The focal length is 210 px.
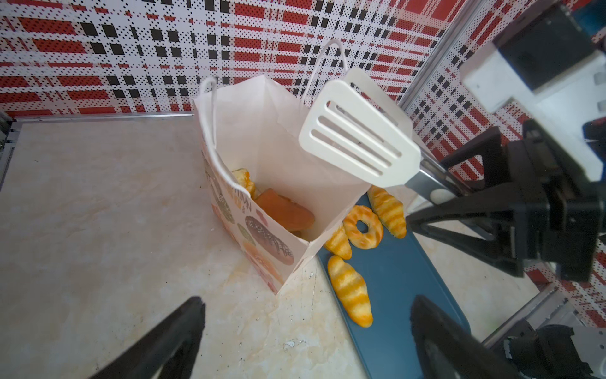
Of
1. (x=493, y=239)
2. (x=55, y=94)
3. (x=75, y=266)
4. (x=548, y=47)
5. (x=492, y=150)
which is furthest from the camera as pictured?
(x=55, y=94)

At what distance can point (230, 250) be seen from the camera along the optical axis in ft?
1.385

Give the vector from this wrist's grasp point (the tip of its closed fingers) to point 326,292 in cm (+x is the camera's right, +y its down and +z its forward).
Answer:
(3.8, 14.8, 33.5)

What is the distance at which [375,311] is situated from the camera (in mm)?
431

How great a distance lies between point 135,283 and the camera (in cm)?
35.4

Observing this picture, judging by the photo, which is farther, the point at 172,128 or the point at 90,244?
the point at 172,128

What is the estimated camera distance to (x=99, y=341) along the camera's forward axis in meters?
0.307

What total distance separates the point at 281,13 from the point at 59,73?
487mm

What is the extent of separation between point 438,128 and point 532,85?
33.01 inches

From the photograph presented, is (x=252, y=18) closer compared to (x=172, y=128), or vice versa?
(x=252, y=18)

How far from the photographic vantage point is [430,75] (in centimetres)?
82.3

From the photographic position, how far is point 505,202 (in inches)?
5.11

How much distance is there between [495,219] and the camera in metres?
0.137

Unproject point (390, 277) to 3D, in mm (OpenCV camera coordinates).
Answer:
(186, 189, 478)

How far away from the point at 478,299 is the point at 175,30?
908 millimetres

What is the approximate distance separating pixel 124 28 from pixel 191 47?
0.121 metres

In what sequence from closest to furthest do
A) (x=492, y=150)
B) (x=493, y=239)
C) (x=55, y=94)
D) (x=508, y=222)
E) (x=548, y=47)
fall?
(x=548, y=47) → (x=508, y=222) → (x=493, y=239) → (x=492, y=150) → (x=55, y=94)

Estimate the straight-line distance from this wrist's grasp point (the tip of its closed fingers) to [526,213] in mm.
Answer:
136

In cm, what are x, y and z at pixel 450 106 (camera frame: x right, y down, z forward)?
(52.3, -27.5, 78.1)

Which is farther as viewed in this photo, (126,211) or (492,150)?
(126,211)

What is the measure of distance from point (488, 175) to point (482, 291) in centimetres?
50.9

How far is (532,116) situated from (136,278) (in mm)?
512

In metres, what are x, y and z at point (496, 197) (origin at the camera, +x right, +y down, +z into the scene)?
(0.121, 0.006, 0.137)

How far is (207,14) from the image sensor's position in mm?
462

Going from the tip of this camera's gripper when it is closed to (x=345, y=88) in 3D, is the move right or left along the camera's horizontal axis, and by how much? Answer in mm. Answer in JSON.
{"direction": "right", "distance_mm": 23}

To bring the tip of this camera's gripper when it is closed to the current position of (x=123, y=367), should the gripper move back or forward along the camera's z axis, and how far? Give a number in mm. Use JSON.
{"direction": "back", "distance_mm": 34}

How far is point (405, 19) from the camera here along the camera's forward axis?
0.644 m
